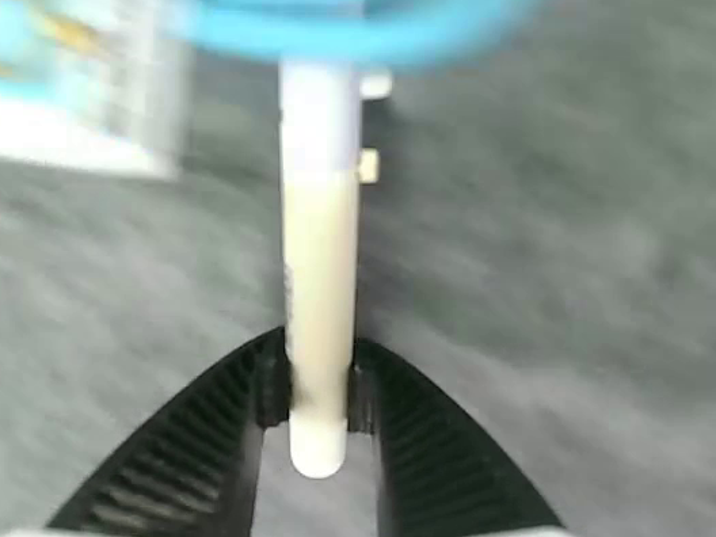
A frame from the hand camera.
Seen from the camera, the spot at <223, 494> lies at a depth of 0.086 m.
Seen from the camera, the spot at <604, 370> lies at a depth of 0.122 m.
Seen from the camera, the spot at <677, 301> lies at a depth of 0.114 m.
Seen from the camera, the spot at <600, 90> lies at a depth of 0.097 m.
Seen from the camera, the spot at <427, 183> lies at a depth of 0.106 m.
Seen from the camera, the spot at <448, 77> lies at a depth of 0.097 m.
